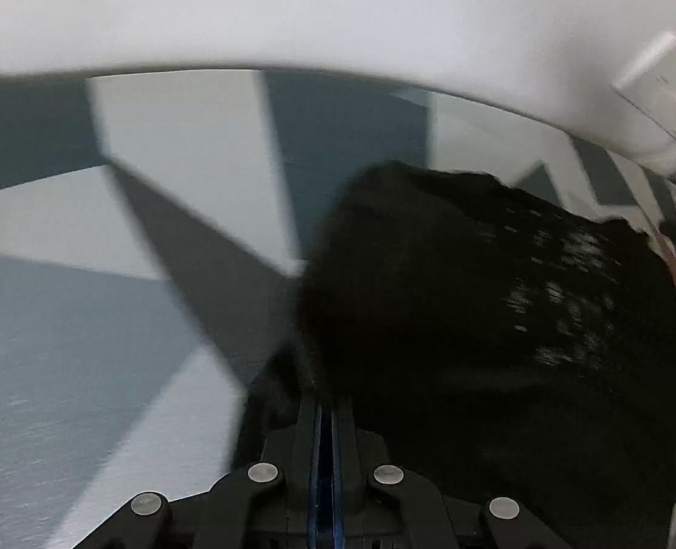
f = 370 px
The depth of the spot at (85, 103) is 6.0 in.
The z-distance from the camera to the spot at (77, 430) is 4.2 in.
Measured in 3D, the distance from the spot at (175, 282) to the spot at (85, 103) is 4.8 in.
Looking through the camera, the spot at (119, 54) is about 7.1 in away.
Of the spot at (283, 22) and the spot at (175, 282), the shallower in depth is the spot at (175, 282).
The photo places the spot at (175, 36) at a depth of 7.3 in.
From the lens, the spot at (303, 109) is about 7.9 in away.
